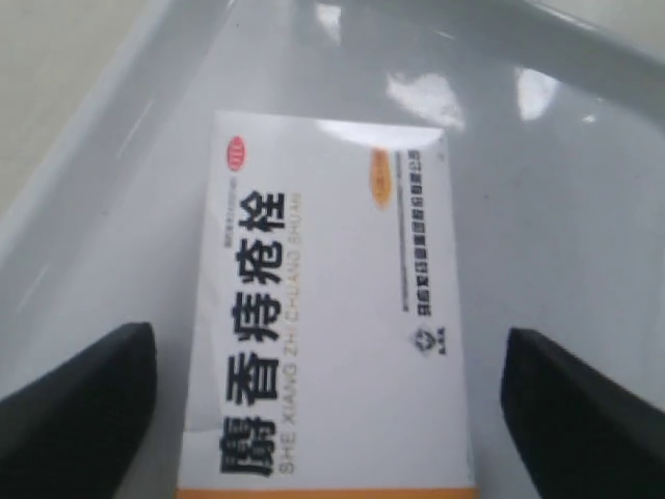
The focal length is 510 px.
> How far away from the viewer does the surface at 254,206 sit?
10.9 cm
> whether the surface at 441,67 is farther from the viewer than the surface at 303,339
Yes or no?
yes
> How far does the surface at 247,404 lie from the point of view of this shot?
9.5 cm
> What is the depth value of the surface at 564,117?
17.5 cm
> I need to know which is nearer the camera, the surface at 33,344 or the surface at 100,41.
the surface at 33,344
